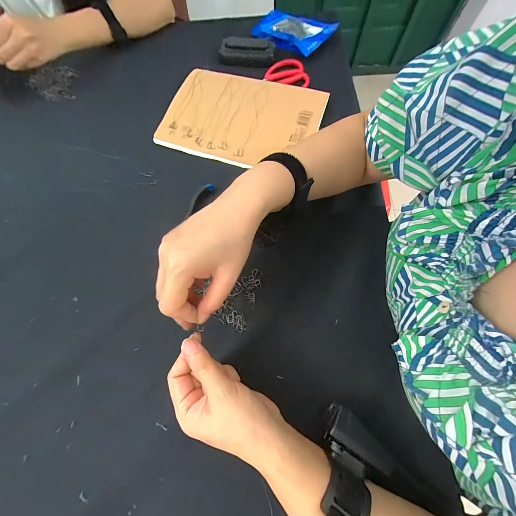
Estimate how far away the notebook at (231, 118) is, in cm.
42.5
